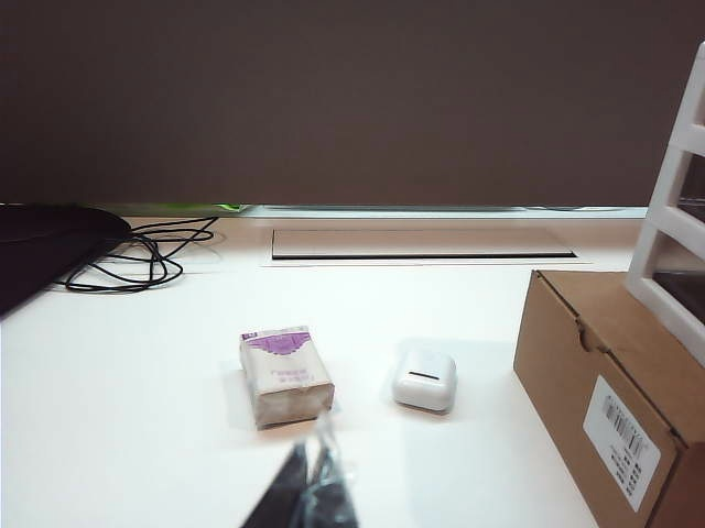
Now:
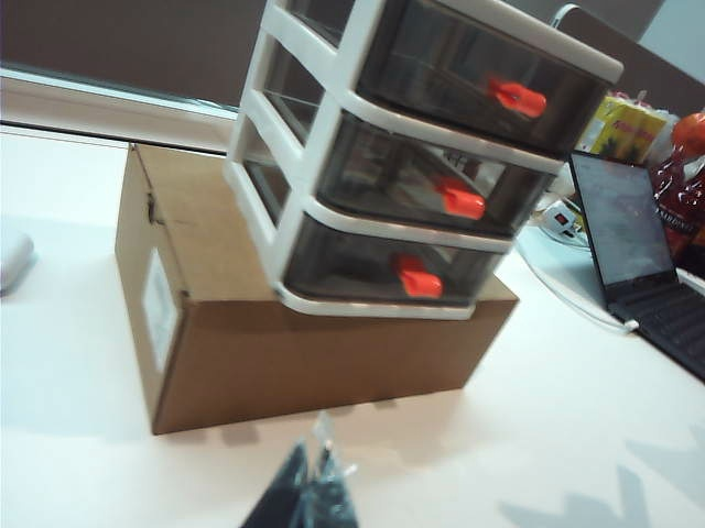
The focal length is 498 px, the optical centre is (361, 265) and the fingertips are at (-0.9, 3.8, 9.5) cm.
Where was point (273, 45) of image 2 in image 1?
[690, 160]
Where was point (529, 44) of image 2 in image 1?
out of view
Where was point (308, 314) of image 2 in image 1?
out of view
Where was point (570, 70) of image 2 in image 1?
out of view
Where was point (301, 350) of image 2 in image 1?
out of view
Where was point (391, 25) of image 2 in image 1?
out of view
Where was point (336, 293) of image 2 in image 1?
out of view
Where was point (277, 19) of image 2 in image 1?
[697, 135]
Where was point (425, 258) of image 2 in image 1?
out of view
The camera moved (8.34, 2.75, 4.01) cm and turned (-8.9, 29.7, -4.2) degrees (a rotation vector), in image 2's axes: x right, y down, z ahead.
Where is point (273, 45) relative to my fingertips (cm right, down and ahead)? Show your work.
Same point in image 1: (690, 160)
Lens distortion: small
With the camera's turn undone = (690, 160) rotated by (8.9, -29.7, 4.2) degrees = (407, 113)
Shift in x = 407 - 273 = 134 px
Pixels from centre = 407 - 361 = 46 px
Depth = (focal length * move right - pixels from centre * move ahead) / shift = (498 * 8.34 - 46 * 4.01) / 134 = (4153.32 - 184.46) / 134 = 3968.86 / 134 = 29.6 cm
Right of the camera = (x - centre x) * depth / focal length = (273 - 361) * 29.6 / 498 = -5.2 cm
Down from the camera = (y - centre y) * depth / focal length = (45 - 265) * 29.6 / 498 = -13.1 cm
From the fingertips = (right, down, depth) - fingertips = (-5.2, -13.1, 29.6) - (-0.9, 3.8, 9.5) = (-4.3, -16.9, 20.1) cm
Between the fingers? no
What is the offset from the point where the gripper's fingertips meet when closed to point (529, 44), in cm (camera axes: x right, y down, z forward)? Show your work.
Same point in image 1: out of view, so can't triangulate
Depth by eye ~ 22.2 cm
Right of the camera = (x - centre x) * depth / focal length = (529 - 361) * 22.2 / 498 = 7.5 cm
Down from the camera = (y - centre y) * depth / focal length = (44 - 265) * 22.2 / 498 = -9.9 cm
From the fingertips = (right, down, depth) - fingertips = (7.5, -9.9, 22.2) - (-0.9, 3.8, 9.5) = (8.4, -13.7, 12.7) cm
Between the fingers? no
